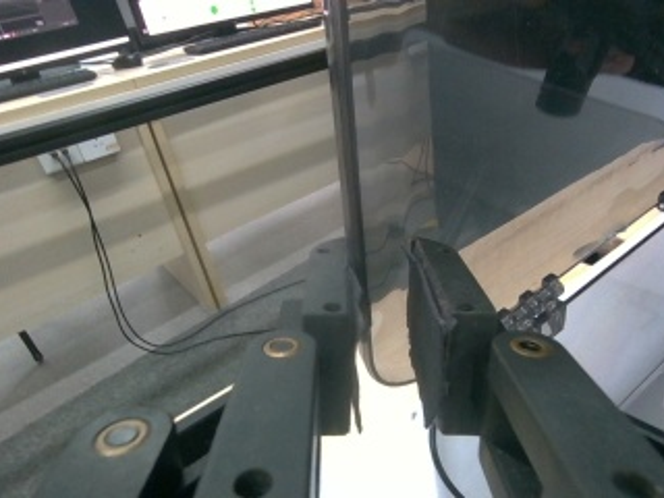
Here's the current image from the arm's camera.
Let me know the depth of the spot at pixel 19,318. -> 111.5 centimetres
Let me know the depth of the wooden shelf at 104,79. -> 113.1 centimetres
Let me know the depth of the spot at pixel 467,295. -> 8.5 centimetres
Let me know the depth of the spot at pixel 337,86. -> 9.5 centimetres
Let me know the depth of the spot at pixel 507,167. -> 15.7 centimetres
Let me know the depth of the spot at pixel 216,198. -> 134.1 centimetres
